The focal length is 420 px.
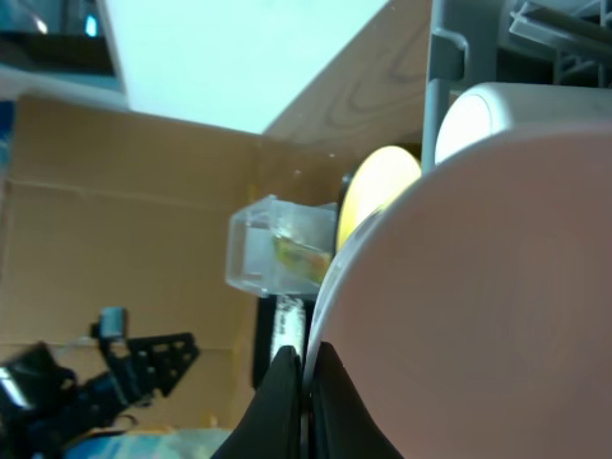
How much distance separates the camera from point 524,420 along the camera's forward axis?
0.130 metres

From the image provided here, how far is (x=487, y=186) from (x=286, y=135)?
83.1 cm

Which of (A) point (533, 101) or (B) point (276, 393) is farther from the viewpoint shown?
(A) point (533, 101)

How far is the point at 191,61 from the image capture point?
2.494 ft

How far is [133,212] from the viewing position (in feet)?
3.505

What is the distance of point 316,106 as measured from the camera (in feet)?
2.395

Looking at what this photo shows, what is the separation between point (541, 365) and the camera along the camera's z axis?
129 millimetres

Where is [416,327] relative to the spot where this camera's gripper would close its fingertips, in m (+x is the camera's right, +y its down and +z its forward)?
(0.033, -0.007, 0.022)

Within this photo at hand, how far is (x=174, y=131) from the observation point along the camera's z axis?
110.5 centimetres

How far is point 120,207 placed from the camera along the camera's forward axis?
105.8 centimetres

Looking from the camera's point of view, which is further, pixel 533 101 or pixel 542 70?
pixel 542 70

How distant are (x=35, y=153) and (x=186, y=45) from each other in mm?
567

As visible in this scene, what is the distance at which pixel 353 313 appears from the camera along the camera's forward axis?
0.108 metres

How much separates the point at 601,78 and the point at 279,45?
520 millimetres

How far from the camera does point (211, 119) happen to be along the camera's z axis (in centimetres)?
108.2

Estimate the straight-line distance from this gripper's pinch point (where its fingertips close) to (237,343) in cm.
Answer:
107.9

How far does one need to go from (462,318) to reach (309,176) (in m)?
0.621

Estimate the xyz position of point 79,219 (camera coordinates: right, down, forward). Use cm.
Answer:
(-57.0, -2.4, 102.6)

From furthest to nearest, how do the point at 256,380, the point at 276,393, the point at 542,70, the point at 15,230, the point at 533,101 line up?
the point at 15,230
the point at 256,380
the point at 542,70
the point at 533,101
the point at 276,393

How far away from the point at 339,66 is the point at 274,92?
243 mm

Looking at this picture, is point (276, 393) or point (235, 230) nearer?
point (276, 393)

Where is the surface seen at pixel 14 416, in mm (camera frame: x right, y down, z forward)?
(-329, 211, 457)

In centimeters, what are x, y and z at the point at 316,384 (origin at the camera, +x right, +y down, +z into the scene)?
(0.2, 2.7, 7.3)

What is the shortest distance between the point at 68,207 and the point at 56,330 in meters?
0.307

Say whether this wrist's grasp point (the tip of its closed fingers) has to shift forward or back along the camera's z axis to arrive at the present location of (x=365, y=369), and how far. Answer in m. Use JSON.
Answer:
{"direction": "forward", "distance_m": 0.019}

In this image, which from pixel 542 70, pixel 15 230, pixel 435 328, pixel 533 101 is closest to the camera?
pixel 435 328

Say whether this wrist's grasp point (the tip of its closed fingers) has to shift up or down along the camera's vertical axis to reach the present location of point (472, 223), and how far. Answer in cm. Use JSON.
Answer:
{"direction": "up", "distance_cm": 3.6}
